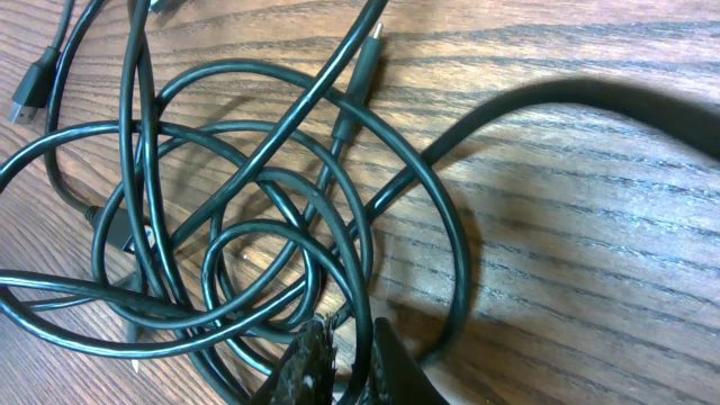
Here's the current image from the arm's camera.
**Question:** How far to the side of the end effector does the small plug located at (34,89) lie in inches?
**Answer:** left 7.4

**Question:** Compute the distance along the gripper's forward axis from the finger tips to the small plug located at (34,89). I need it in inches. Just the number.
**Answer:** 5.7

